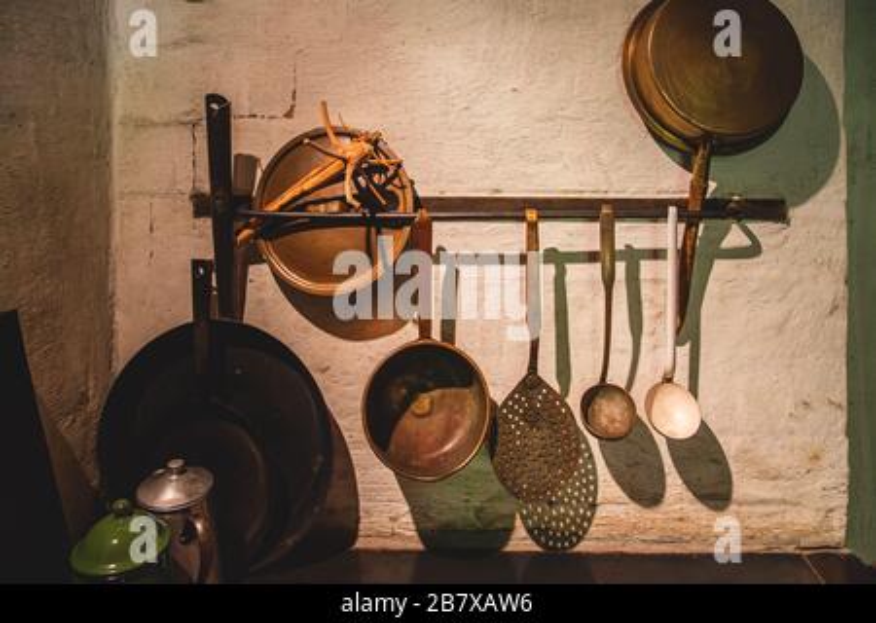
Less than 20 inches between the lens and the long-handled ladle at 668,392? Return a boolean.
False
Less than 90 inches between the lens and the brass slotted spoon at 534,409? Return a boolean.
True
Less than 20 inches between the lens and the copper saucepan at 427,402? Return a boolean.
False
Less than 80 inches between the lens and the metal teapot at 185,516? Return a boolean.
True
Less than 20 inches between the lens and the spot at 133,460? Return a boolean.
False
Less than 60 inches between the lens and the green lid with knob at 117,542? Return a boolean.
True
